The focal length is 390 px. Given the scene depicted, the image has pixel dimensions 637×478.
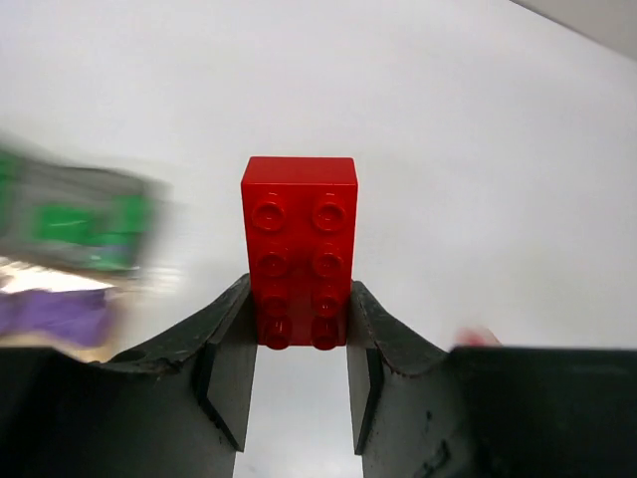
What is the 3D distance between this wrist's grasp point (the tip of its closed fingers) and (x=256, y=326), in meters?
0.026

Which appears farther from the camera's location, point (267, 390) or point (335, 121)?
point (335, 121)

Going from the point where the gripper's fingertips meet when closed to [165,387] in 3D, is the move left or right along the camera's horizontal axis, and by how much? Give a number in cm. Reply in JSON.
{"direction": "left", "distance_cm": 1.6}

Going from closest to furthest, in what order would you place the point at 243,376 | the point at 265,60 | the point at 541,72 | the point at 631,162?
the point at 243,376 < the point at 265,60 < the point at 541,72 < the point at 631,162

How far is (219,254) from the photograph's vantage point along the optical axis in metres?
0.374

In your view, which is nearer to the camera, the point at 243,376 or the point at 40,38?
the point at 243,376

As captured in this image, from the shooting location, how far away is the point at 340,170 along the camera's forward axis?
115mm

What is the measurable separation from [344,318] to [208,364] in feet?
0.204

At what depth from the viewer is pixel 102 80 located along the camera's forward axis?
35.7cm

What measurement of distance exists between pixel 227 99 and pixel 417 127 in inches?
8.83

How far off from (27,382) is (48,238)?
13.13 inches

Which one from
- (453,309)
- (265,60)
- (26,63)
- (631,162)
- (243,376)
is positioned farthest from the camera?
(631,162)

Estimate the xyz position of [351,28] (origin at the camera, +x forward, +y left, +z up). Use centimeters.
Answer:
(45.4, -3.9, 25.0)

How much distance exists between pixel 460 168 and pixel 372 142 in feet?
0.401

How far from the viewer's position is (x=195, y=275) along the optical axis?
1.196ft

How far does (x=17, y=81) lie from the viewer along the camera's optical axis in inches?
13.15

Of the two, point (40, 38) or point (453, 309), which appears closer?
point (40, 38)

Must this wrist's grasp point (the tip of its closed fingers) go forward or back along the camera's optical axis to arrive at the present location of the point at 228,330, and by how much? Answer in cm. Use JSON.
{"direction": "back", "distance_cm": 5.7}

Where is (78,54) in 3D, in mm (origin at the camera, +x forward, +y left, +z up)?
(352, 219, 172)

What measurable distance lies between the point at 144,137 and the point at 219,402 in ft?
1.112

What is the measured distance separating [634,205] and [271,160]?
68.2cm

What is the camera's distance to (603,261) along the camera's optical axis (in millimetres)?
551

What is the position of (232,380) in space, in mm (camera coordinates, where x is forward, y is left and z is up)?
(97, 22, -35)

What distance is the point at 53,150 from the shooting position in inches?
13.25

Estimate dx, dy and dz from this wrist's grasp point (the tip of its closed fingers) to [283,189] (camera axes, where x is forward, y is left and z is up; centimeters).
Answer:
(-4.3, 0.4, 3.1)

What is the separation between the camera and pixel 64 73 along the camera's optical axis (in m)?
0.347

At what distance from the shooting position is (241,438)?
111 millimetres
